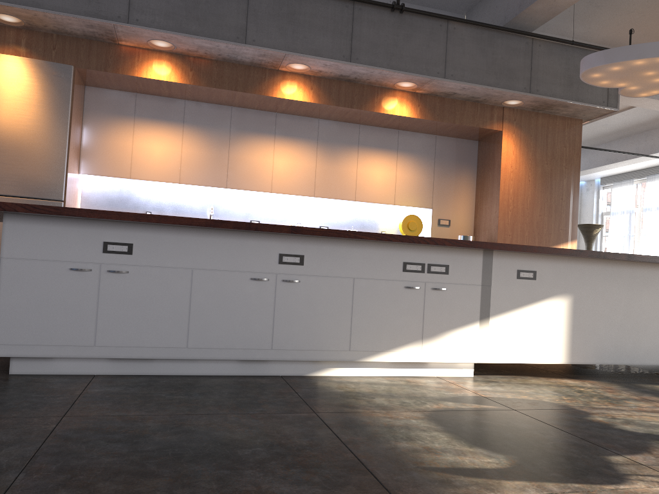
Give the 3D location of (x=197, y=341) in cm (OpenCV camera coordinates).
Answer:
(-95, 50, 348)

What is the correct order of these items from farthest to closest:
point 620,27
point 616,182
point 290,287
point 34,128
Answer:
point 616,182
point 620,27
point 34,128
point 290,287

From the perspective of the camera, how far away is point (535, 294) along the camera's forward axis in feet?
13.7

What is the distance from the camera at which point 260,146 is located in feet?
20.6

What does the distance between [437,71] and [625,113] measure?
638 centimetres

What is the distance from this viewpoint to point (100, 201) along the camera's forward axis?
599 centimetres

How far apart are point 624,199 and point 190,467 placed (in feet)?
53.3

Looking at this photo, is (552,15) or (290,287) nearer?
(290,287)

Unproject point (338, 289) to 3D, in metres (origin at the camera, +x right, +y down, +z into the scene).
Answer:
(-0.10, 0.20, 3.75)

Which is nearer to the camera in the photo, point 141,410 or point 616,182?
point 141,410

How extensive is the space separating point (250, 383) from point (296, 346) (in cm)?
41

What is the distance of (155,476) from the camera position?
70.9 inches

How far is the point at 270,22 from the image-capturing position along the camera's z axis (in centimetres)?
527

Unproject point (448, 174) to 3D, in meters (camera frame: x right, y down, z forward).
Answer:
(1.16, -1.03, 6.93)

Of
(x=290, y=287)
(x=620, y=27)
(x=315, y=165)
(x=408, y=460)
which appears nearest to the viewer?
(x=408, y=460)

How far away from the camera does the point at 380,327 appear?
151 inches

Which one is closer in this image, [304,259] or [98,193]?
[304,259]

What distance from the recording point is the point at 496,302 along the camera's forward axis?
409 cm

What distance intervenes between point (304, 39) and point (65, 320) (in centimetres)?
341

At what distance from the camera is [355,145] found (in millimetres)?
6587

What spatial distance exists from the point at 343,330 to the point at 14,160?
3448mm

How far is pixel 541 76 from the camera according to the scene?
6119 mm

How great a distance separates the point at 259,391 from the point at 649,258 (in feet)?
10.2
